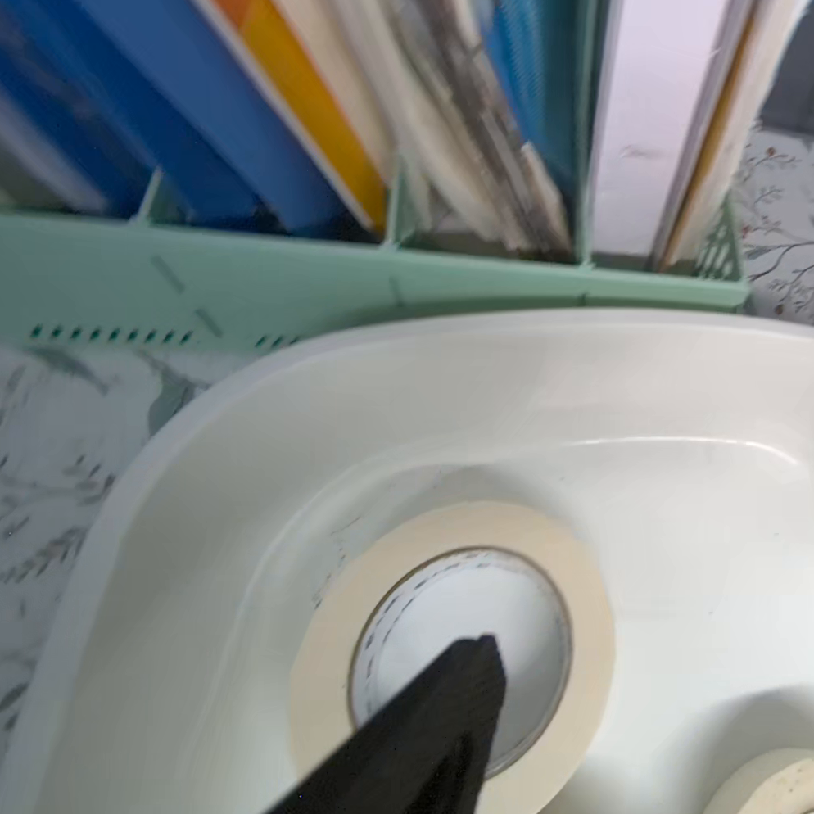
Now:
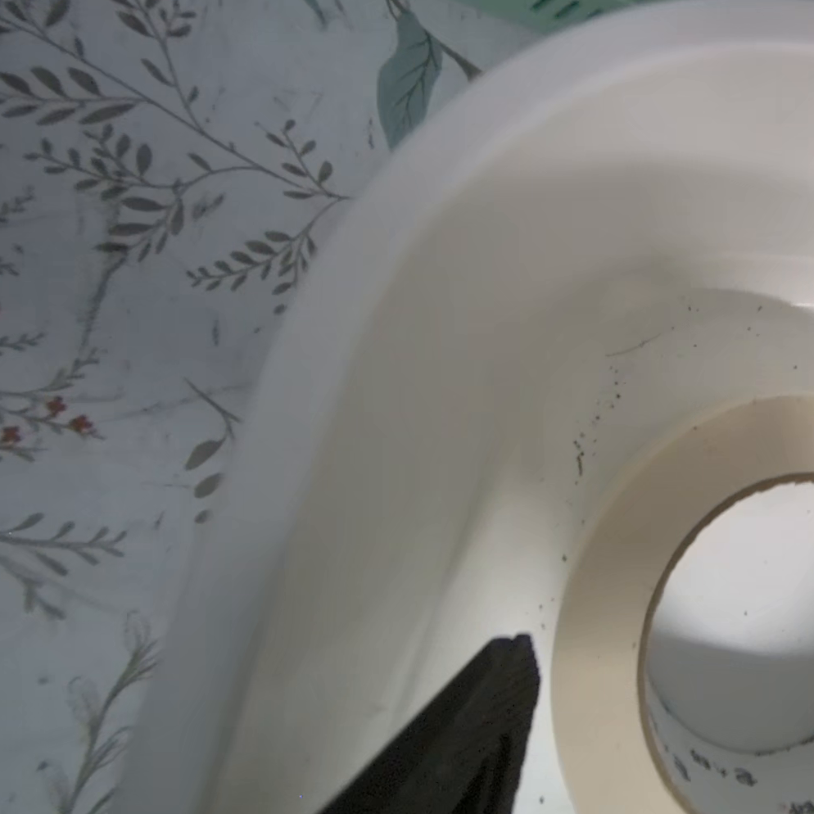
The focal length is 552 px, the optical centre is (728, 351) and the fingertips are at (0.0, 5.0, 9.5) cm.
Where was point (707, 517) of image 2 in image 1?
[385, 596]
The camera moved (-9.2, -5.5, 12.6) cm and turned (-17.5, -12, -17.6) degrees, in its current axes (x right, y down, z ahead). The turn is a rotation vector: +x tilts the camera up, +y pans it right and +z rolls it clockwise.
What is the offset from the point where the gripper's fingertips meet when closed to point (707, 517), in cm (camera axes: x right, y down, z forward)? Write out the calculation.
Match in image 1: (385, 596)
Lens distortion: small
Without the rotation = (385, 596) rotated by (17.5, 12, 17.6) degrees = (517, 322)
Parallax in y = 322 − 517 = -195 px
Pixels from centre = 322 − 351 = -29 px
Depth = (focal length × move down − pixels from centre × move ahead) / parallax = (552 × (-5.5) − (-29) × 12.6) / (-195) = (-3036 − (-365.4)) / (-195) = -2670.6 / (-195) = 13.7 cm
Right of the camera ≈ -0.5 cm
Down from the camera ≈ 3.8 cm
Offset = (right, down, depth) − fingertips = (-0.5, 3.8, 13.7) − (0.0, 5.0, 9.5) = (-0.5, -1.2, 4.2) cm
If I closed now, would that point be between the fingertips? no
